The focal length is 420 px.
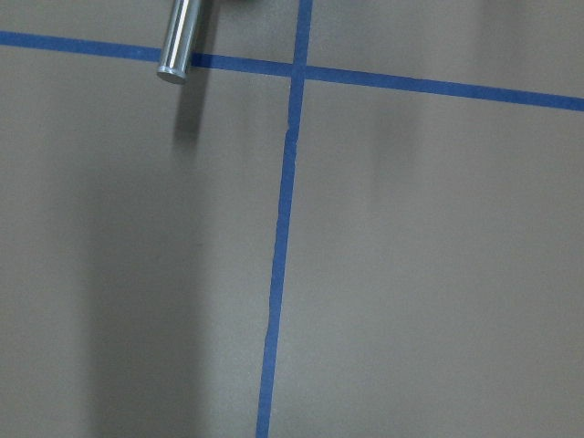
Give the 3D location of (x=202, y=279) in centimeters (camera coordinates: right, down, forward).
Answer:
(-7.0, 4.8, 32.4)

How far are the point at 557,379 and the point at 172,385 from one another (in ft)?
1.027

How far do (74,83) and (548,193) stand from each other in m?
0.372

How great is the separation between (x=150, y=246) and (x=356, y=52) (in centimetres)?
21.4

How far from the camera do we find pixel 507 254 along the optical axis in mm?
336

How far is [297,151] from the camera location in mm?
320

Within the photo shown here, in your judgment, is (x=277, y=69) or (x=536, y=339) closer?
(x=277, y=69)

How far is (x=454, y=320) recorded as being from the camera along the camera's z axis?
13.28 inches

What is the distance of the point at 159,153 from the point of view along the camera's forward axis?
0.315 metres

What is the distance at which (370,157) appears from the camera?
1.062 ft

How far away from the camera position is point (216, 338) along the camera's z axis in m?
0.328

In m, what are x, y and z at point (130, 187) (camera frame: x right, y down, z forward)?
(-0.122, -0.023, 0.315)

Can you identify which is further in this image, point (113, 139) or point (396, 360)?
point (396, 360)

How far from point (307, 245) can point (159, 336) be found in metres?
0.134

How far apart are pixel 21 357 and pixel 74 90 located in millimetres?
205

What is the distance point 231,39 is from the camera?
311mm

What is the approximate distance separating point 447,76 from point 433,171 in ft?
0.239

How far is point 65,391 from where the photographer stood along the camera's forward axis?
0.324 metres

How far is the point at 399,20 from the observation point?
1.041 feet

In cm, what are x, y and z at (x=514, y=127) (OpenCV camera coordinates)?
(17.2, -7.0, 32.8)

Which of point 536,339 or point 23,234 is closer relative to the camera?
point 23,234
